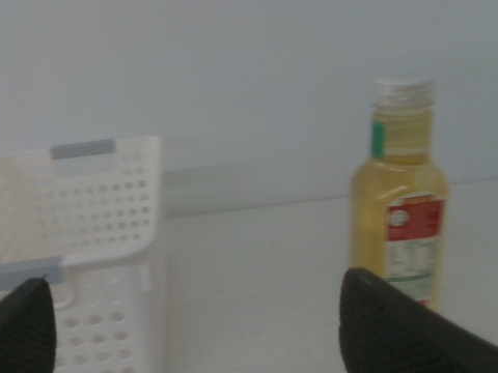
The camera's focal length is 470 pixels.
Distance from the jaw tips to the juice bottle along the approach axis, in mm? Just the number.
188
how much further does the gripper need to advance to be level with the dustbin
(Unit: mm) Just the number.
401
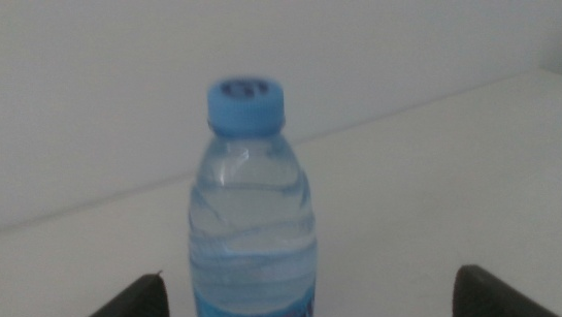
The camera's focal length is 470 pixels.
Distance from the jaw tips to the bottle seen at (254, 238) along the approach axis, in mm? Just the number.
85
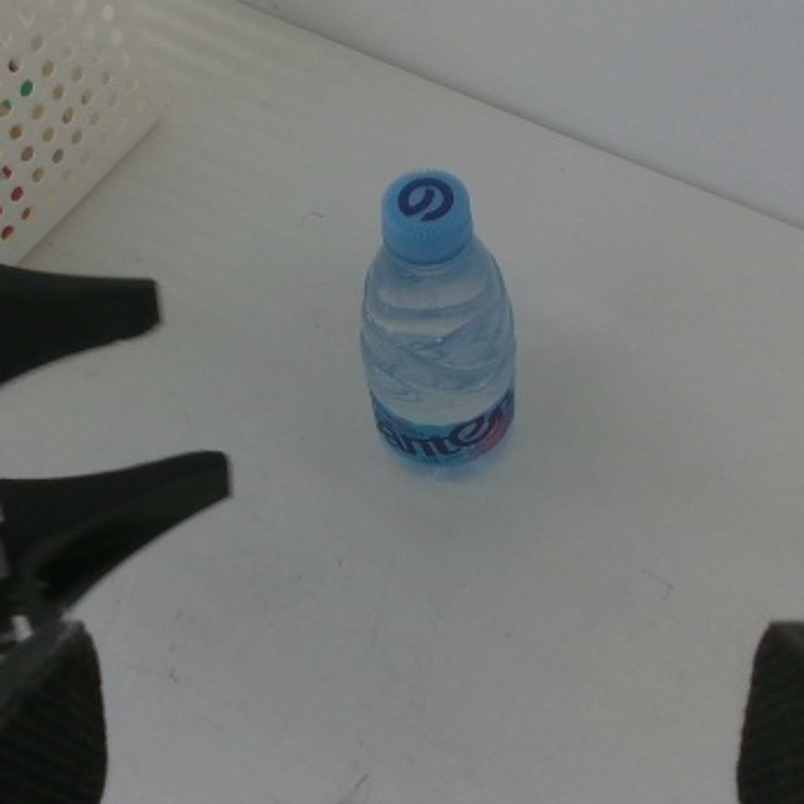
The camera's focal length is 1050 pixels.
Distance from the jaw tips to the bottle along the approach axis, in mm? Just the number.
294
